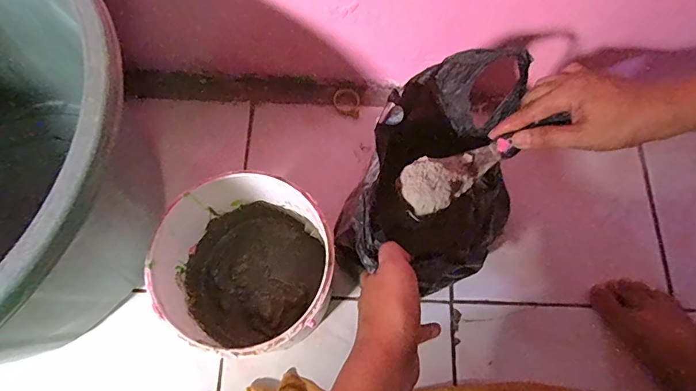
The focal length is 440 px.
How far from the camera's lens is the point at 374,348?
0.303 m

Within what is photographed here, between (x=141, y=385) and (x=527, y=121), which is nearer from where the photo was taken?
(x=527, y=121)

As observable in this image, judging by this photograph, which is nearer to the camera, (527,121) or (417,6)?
(527,121)

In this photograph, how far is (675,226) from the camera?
28.48 inches

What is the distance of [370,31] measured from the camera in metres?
0.592

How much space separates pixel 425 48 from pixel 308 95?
0.636 feet

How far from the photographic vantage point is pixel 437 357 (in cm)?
57.6

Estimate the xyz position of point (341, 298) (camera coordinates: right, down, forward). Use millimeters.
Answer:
(-8, 140, 604)

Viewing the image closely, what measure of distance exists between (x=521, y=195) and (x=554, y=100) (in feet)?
0.830

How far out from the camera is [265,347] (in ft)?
1.327

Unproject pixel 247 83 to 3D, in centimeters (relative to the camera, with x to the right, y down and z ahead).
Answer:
(-15.9, -17.7, 69.7)

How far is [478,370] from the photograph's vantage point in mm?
576

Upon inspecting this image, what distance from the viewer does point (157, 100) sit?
2.254 feet

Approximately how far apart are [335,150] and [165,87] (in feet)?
0.945

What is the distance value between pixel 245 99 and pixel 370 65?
202mm

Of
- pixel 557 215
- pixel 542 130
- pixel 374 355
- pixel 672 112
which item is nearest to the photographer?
pixel 374 355

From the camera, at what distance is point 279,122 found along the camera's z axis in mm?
686

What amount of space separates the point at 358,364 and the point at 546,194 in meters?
0.460

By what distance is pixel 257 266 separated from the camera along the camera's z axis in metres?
0.586

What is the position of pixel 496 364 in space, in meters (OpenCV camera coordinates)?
(0.194, 0.222, 0.579)

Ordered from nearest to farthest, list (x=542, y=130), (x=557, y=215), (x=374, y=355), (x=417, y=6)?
(x=374, y=355) < (x=542, y=130) < (x=417, y=6) < (x=557, y=215)

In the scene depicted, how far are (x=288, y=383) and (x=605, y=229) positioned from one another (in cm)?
49.1

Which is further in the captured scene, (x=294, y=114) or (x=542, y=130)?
(x=294, y=114)
